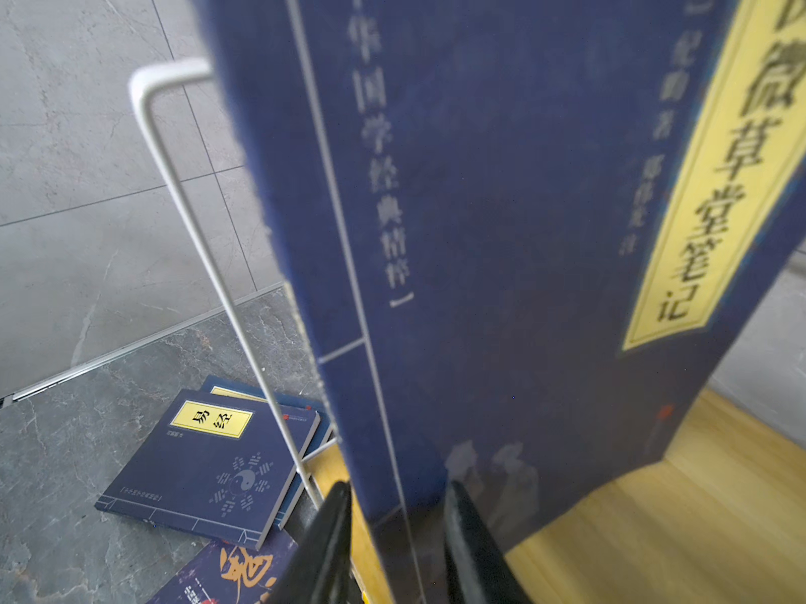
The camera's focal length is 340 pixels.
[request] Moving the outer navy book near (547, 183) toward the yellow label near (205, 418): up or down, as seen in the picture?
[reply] down
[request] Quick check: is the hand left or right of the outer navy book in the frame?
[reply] left
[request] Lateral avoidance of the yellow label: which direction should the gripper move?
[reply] right
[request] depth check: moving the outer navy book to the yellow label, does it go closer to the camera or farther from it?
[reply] farther
